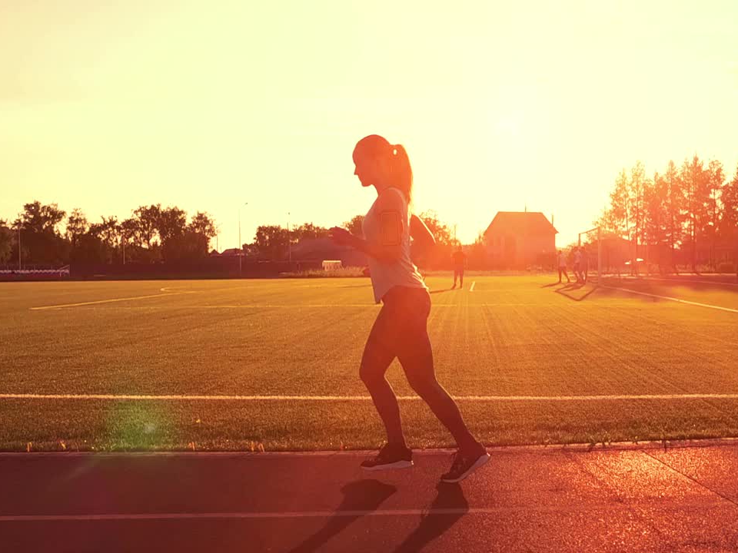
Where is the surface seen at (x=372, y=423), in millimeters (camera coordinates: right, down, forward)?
(29, 1188, 6172)

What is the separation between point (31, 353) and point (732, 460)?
32.2 ft

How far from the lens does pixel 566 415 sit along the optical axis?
20.7 ft

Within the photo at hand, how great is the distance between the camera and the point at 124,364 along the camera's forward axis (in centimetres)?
1010

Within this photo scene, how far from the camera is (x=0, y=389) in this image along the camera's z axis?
8.15m

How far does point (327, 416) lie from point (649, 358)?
532cm

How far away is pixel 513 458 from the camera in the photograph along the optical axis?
16.5 feet

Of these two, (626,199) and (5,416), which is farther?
(626,199)

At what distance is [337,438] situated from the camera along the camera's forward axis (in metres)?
5.69

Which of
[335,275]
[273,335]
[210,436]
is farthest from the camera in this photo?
[335,275]

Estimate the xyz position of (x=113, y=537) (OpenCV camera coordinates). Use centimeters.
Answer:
(-124, 127, 376)

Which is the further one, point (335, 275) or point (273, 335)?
point (335, 275)

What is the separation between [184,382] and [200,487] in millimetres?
4101

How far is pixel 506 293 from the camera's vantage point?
3062 centimetres

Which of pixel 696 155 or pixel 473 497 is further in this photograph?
pixel 696 155

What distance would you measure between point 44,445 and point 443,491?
9.66 feet

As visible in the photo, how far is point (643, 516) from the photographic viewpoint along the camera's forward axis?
3.87m

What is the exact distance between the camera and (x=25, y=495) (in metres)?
4.43

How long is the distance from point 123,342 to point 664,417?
9.34 meters

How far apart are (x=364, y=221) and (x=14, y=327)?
13766mm

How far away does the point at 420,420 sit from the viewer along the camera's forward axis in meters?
6.25

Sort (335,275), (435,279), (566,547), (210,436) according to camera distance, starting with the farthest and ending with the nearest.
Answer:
(335,275)
(435,279)
(210,436)
(566,547)

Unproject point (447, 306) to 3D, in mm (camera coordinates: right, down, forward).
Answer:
(2272, 875, 21923)
